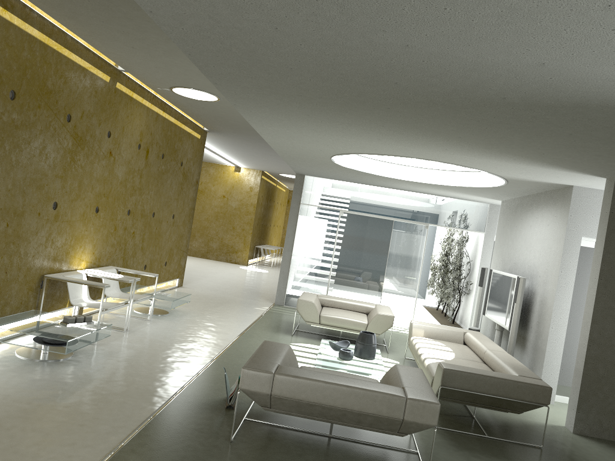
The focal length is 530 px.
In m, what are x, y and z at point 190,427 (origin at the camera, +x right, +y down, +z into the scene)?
(-0.91, 1.52, 4.11)

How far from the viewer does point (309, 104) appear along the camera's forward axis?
449cm

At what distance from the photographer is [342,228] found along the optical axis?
422 inches

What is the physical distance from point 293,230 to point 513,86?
7.86m

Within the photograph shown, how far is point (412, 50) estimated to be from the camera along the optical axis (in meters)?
2.85

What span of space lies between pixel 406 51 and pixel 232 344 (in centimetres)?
499

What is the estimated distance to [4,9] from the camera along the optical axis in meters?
4.71

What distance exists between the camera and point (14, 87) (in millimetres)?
4999

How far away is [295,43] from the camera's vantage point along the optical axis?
304 centimetres

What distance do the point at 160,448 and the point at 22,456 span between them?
0.85 m

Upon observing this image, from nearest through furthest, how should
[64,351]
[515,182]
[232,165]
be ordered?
1. [64,351]
2. [515,182]
3. [232,165]

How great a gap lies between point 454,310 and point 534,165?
6595 mm

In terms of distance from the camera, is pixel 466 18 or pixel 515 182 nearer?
pixel 466 18

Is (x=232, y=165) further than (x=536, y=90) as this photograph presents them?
Yes

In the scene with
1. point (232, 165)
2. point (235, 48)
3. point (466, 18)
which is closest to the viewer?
point (466, 18)

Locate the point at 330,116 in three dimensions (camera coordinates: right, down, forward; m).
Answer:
(0.21, -1.04, 4.83)

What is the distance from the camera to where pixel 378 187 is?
421 inches

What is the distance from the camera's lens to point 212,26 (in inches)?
117

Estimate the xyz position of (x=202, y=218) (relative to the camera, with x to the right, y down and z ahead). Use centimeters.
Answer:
(-362, -40, 1828)

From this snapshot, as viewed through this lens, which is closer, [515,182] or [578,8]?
[578,8]

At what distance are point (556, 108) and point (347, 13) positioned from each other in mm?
1754

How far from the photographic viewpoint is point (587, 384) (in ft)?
18.1

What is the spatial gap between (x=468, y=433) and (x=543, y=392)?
0.79m
